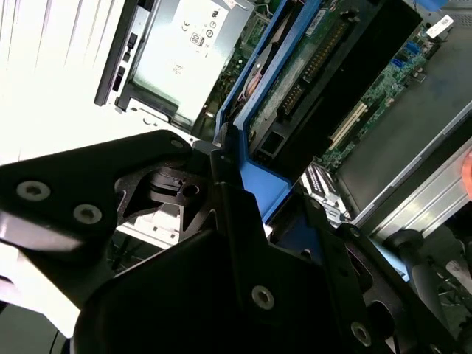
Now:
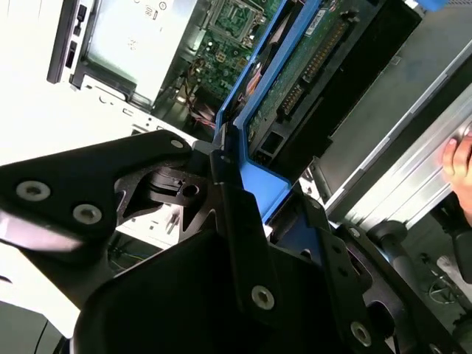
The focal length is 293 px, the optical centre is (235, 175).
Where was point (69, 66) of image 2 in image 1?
[116, 90]
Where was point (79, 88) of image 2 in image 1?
[124, 110]
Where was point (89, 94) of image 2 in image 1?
[134, 115]
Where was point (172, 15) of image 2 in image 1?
[217, 41]
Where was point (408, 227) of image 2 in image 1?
[424, 236]
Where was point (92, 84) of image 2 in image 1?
[137, 106]
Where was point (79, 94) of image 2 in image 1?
[123, 115]
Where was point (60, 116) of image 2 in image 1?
[87, 129]
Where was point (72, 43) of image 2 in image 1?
[120, 68]
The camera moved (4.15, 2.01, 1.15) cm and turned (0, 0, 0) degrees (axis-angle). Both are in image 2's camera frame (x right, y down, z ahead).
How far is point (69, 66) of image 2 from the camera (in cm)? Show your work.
Match in image 1: (116, 90)
Lens distortion: small
Without the rotation = (116, 90) rotated by (0, 0, 0) degrees = (116, 90)
Parallax in x = 116 - 69 = 47 px
Pixels from centre = 116 - 235 = -119 px
Depth = (focal length * move right - pixels from centre * move ahead) / parallax = (293 * 4.15 - (-119) * 1.15) / 47 = (1215.95 - (-136.85)) / 47 = 1352.8 / 47 = 28.8 cm
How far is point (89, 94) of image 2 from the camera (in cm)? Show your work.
Match in image 1: (134, 115)
Lens distortion: small
Without the rotation = (134, 115) rotated by (0, 0, 0) degrees = (134, 115)
Parallax in x = 134 - 89 = 45 px
Pixels from centre = 134 - 235 = -101 px
Depth = (focal length * move right - pixels from centre * move ahead) / parallax = (293 * 4.15 - (-101) * 1.15) / 45 = (1215.95 - (-116.15)) / 45 = 1332.1 / 45 = 29.6 cm
